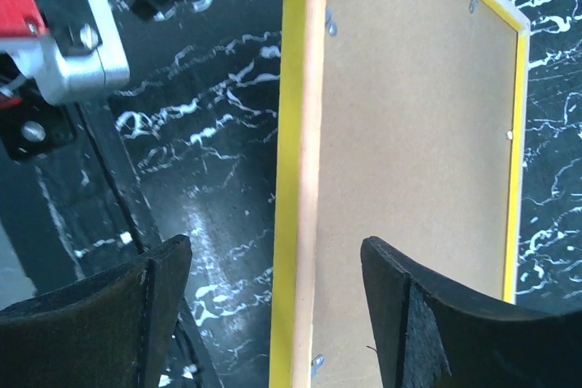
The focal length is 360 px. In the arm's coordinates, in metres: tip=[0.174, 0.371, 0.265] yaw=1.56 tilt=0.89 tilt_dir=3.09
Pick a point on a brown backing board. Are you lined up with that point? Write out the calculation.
Brown backing board: pixel (418, 62)
Going straight down, the gripper lands at: (269, 220)
Gap right in the image ≈ 0.110 m
Gap up in the image ≈ 0.122 m
Image right, in the arm's axes = (cos(yaw), sin(yaw)) = (cos(1.56), sin(1.56)) = (0.011, 1.000)
Image up, in the arm's axes = (-sin(yaw), cos(yaw)) = (-1.000, 0.011)
Move = gap right × image right + gap up × image up = 0.110 × (0.011, 1.000) + 0.122 × (-1.000, 0.011) = (-0.121, 0.111) m
Target = tip + move = (0.174, 0.371) + (-0.121, 0.111) = (0.053, 0.482) m
Length of the move = √((-0.121)² + 0.111²) = 0.164 m
Lined up (within 0.02 m)? 0.164 ≥ 0.02, so no
